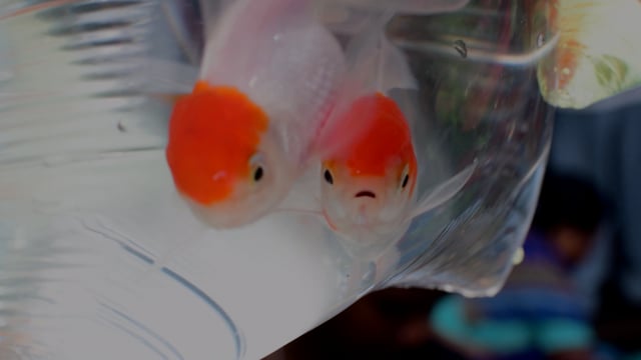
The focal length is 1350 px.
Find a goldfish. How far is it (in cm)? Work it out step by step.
Position in the image: (374, 151)
Edges: (374, 19), (376, 255)
Apparent span = √((376 - 374)² + (255 - 19)²) = 236 px
Physical span ≈ 6.5 cm
Distance from the camera = focal length × physical span / apparent span = 1350 × 6.5 / 236 = 37.2 cm
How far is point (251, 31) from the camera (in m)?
0.363
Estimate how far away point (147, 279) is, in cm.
38.6
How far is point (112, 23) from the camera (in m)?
0.372
